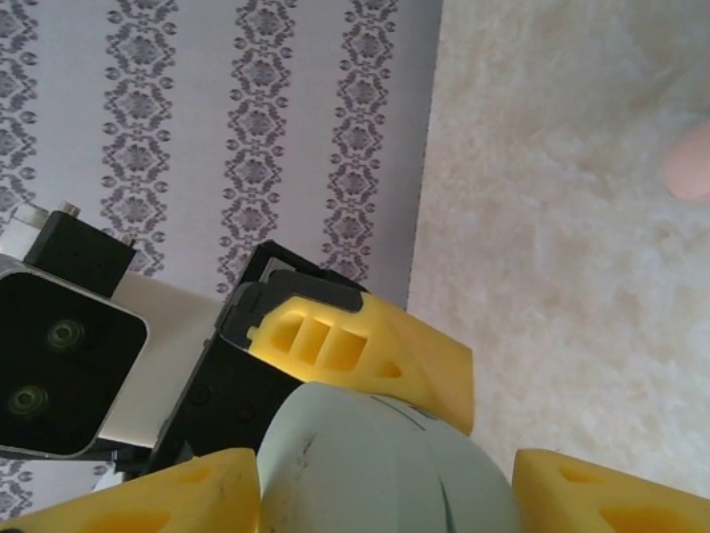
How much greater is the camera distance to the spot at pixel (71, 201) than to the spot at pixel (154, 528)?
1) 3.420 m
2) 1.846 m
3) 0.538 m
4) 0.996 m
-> 3
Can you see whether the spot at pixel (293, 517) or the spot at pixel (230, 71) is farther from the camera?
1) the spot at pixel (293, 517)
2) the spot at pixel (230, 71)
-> 2
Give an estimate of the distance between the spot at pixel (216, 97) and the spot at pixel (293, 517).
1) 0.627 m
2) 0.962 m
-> 1
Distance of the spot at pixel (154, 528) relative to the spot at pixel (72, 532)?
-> 0.010 m.
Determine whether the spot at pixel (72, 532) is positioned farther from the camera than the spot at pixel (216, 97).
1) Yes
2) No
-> 2
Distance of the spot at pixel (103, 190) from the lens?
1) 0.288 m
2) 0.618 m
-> 2
